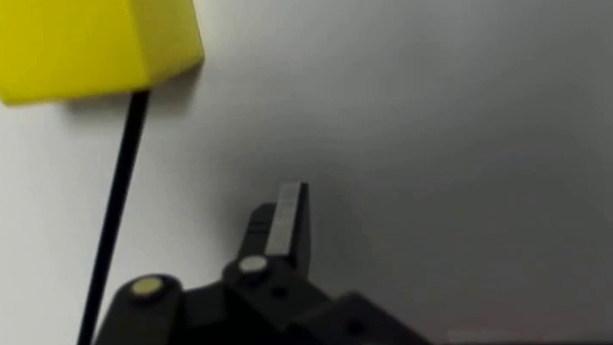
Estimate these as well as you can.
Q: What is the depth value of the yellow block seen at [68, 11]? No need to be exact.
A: 0.17 m
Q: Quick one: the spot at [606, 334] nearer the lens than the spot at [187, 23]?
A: no
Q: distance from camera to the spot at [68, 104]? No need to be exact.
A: 0.23 m
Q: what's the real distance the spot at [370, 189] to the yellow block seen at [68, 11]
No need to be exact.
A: 0.12 m
